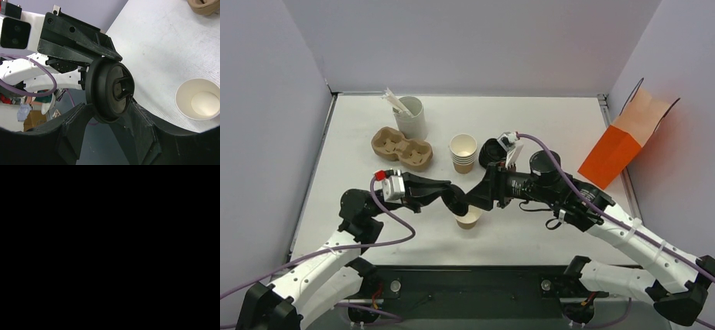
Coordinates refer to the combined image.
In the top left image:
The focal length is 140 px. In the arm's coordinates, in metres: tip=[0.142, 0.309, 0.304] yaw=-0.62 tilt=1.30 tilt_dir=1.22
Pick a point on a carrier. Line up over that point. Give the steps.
Carrier: pixel (206, 6)
Going straight down, the gripper lands at: (107, 99)
Gap right in the image ≈ 0.104 m
Gap up in the image ≈ 0.250 m
Image right, in the arm's axes = (cos(yaw), sin(yaw)) = (cos(-0.62), sin(-0.62)) = (0.814, -0.581)
Image up, in the arm's axes = (-sin(yaw), cos(yaw)) = (0.581, 0.814)
Move = gap right · image right + gap up · image up = 0.104 · (0.814, -0.581) + 0.250 · (0.581, 0.814) = (0.230, 0.143) m
Target = tip + move = (0.142, 0.309) + (0.230, 0.143) = (0.372, 0.452) m
Distance to move = √(0.230² + 0.143²) = 0.271 m
Lined up already (within 0.02 m)? 0.271 ≥ 0.02, so no
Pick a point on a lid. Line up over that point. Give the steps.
Lid: pixel (110, 90)
Going straight down, the gripper lands at: (107, 99)
Gap right in the image ≈ -0.003 m
Gap up in the image ≈ 0.010 m
Image right, in the arm's axes = (cos(yaw), sin(yaw)) = (cos(-0.62), sin(-0.62)) = (0.814, -0.581)
Image up, in the arm's axes = (-sin(yaw), cos(yaw)) = (0.581, 0.814)
Move = gap right · image right + gap up · image up = -0.003 · (0.814, -0.581) + 0.010 · (0.581, 0.814) = (0.003, 0.010) m
Target = tip + move = (0.142, 0.309) + (0.003, 0.010) = (0.145, 0.319) m
Distance to move = √(0.003² + 0.010²) = 0.010 m
Lined up already (within 0.02 m)? 0.010 < 0.02, so yes
